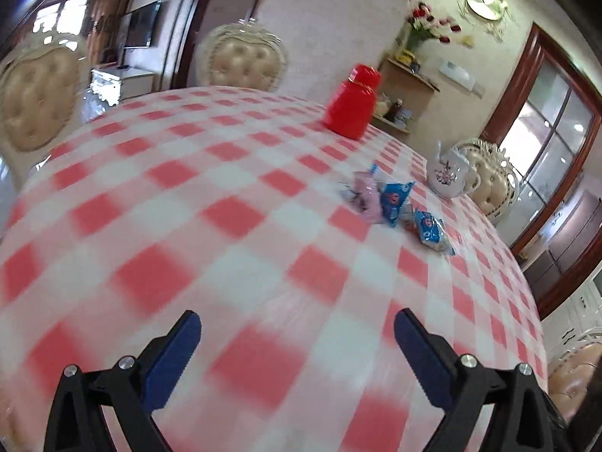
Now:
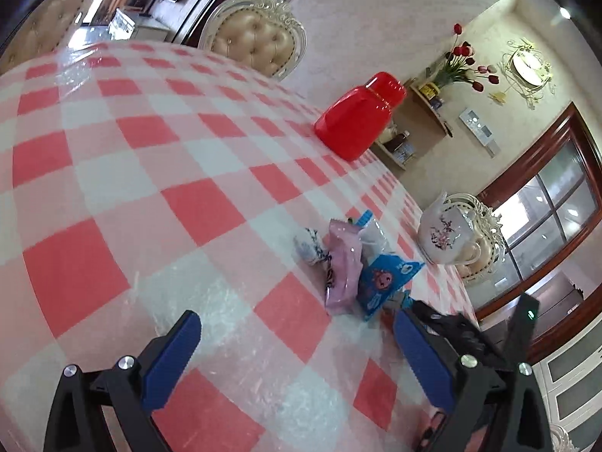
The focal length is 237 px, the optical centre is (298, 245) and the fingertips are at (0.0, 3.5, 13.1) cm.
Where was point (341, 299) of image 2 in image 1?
[373, 215]
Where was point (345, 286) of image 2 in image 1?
[373, 207]
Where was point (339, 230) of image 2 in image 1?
[362, 177]
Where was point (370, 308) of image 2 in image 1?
[392, 218]
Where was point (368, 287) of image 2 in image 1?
[386, 205]
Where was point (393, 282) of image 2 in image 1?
[400, 198]
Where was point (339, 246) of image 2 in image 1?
[363, 186]
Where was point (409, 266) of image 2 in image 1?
[406, 185]
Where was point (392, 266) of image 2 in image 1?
[396, 188]
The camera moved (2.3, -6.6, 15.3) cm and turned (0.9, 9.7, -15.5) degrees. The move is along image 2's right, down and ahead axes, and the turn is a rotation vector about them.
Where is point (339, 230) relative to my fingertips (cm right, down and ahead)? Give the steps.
Match in image 1: (362, 177)
Lens distortion: too large to triangulate
Depth by eye ≈ 20.1 cm
Right of the camera = (x - centre x) · depth / focal length = (339 - 298) · 20.1 / 237 = 3.5 cm
Down from the camera = (y - centre y) · depth / focal length = (230 - 245) · 20.1 / 237 = -1.3 cm
From the fingertips = (right, down, depth) - fingertips = (3.5, -1.3, 20.1) - (0.0, 3.5, 13.1) = (3.5, -4.8, 7.0) cm
Between the fingers? no
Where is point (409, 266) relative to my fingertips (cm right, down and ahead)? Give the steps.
Match in image 1: (406, 185)
Lens distortion: too large to triangulate
Depth by eye ≈ 20.1 cm
Right of the camera ≈ 10.3 cm
Down from the camera ≈ 1.9 cm
From the fingertips = (right, down, depth) - fingertips = (10.3, 1.9, 20.1) - (0.0, 3.5, 13.1) = (10.3, -1.6, 7.0) cm
Between the fingers? no
